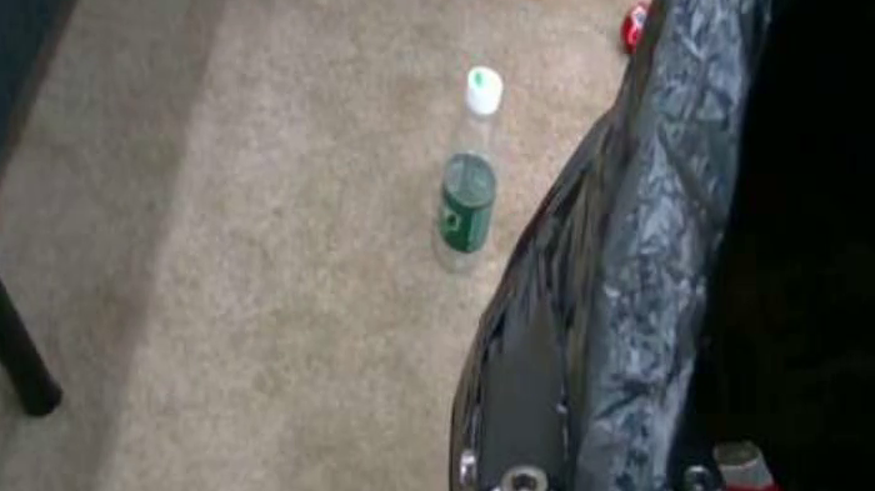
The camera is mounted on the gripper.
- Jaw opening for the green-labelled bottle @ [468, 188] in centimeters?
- roughly 5.2 centimeters
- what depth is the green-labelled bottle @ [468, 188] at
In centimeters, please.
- roughly 61.8 centimeters
